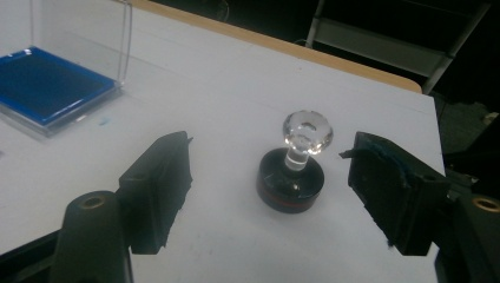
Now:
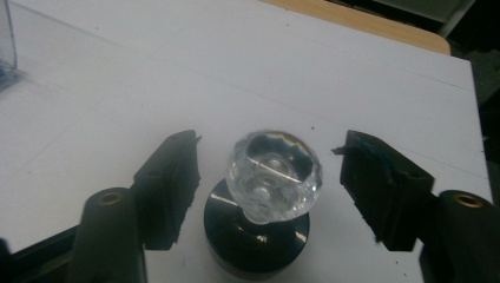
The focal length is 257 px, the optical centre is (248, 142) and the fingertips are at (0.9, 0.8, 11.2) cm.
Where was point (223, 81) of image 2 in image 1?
[256, 102]
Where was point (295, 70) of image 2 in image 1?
[307, 98]
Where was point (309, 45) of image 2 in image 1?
[316, 82]
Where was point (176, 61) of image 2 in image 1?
[223, 88]
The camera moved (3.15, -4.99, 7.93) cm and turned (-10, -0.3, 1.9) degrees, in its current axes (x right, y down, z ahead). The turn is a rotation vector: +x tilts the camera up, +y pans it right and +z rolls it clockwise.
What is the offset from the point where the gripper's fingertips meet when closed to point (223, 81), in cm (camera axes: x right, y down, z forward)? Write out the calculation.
In image 1: (256, 102)
Lens distortion: small
With the camera's turn undone = (256, 102) rotated by (10, 0.3, -1.9) degrees = (256, 54)
Shift in x = 256 - 223 = 33 px
Pixels from centre = 256 - 248 = 8 px
Depth = (focal length * move right - pixels from centre * move ahead) / shift = (257 * 3.15 - 8 * 7.93) / 33 = (809.55 - 63.44) / 33 = 746.11 / 33 = 22.6 cm
Right of the camera = (x - centre x) * depth / focal length = (223 - 248) * 22.6 / 257 = -2.2 cm
Down from the camera = (y - centre y) * depth / focal length = (81 - 142) * 22.6 / 257 = -5.4 cm
From the fingertips = (right, down, depth) - fingertips = (-2.2, -5.4, 22.6) - (0.9, 0.8, 11.2) = (-3.1, -6.2, 11.4) cm
Is that point where the fingertips would close? no
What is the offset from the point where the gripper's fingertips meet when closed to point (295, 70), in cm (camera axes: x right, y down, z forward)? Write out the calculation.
In image 1: (307, 98)
Lens distortion: small
With the camera's turn undone = (307, 98) rotated by (10, 0.3, -1.9) degrees = (309, 48)
Shift in y = 48 - 70 = -22 px
Pixels from centre = 48 - 142 = -94 px
Depth = (focal length * move down - pixels from centre * move ahead) / shift = (257 * (-4.99) - (-94) * 7.93) / (-22) = (-1282.43 - (-745.42)) / (-22) = -537.01 / (-22) = 24.4 cm
Right of the camera = (x - centre x) * depth / focal length = (295 - 248) * 24.4 / 257 = 4.5 cm
Down from the camera = (y - centre y) * depth / focal length = (70 - 142) * 24.4 / 257 = -6.8 cm
From the fingertips = (right, down, depth) - fingertips = (4.5, -6.8, 24.4) - (0.9, 0.8, 11.2) = (3.6, -7.6, 13.2) cm
Is that point where the fingertips would close? no
